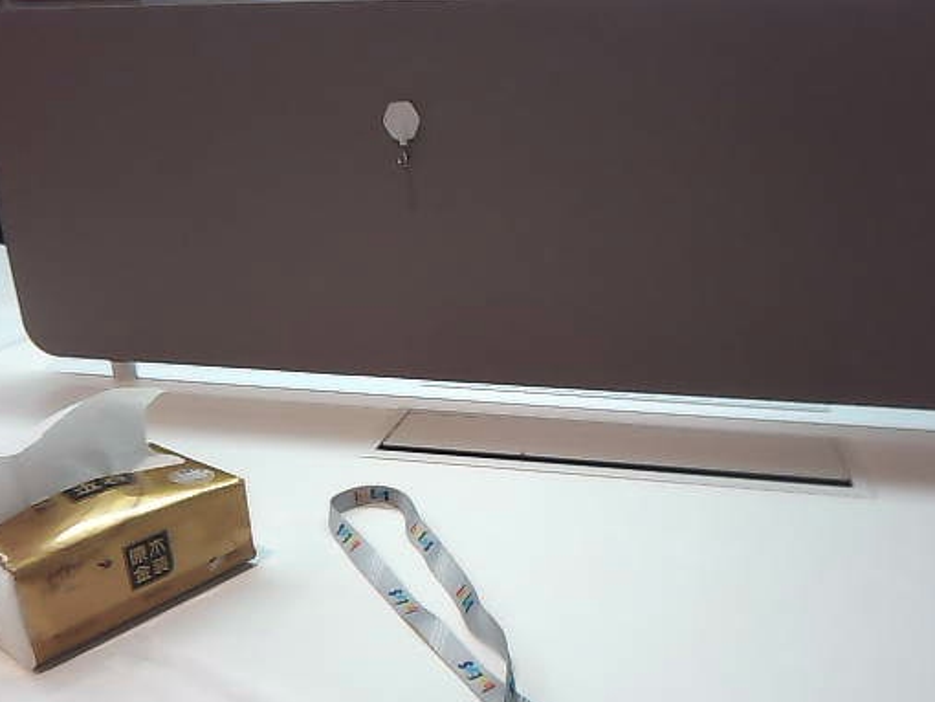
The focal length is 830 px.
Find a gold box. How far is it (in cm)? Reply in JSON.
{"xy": [101, 556], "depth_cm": 43.4}
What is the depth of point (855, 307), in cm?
68.2
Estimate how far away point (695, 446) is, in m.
0.688
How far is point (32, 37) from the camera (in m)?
0.726
